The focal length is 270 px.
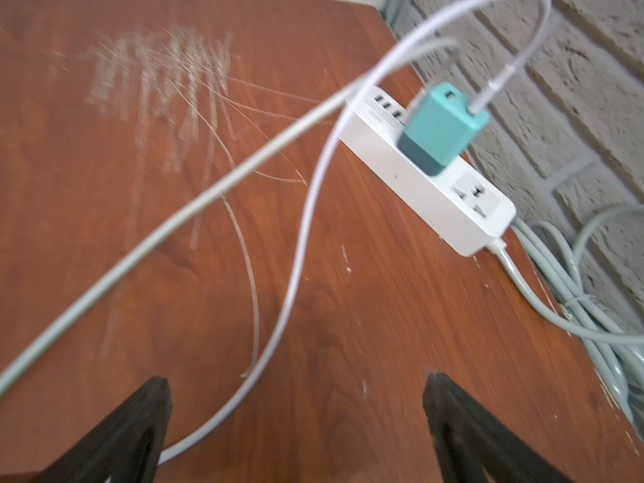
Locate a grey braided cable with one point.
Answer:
(136, 251)

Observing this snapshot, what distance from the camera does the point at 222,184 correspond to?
0.699 feet

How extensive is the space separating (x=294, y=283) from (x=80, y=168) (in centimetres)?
17.8

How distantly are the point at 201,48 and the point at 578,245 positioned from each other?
43.0cm

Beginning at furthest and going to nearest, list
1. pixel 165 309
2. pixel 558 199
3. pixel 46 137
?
1. pixel 558 199
2. pixel 46 137
3. pixel 165 309

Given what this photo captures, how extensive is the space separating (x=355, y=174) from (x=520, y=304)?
0.559ft

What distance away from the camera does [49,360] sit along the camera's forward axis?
0.132m

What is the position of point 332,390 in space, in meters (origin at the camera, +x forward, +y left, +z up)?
(0.165, -0.005, -0.083)

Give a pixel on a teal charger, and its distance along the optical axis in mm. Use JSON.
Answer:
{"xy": [440, 129], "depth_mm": 201}

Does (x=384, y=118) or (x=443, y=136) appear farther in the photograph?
(x=384, y=118)

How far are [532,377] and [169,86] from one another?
1.245ft

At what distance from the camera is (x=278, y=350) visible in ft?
0.549

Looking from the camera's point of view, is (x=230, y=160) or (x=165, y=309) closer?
(x=165, y=309)

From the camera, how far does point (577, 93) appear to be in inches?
11.25

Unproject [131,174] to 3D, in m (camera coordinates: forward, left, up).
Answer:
(0.196, 0.146, 0.048)

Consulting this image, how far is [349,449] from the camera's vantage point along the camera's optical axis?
0.154 metres

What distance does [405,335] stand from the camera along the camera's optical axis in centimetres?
19.5

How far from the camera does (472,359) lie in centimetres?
20.1

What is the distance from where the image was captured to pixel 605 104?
0.888 ft

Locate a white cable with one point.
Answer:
[303, 234]
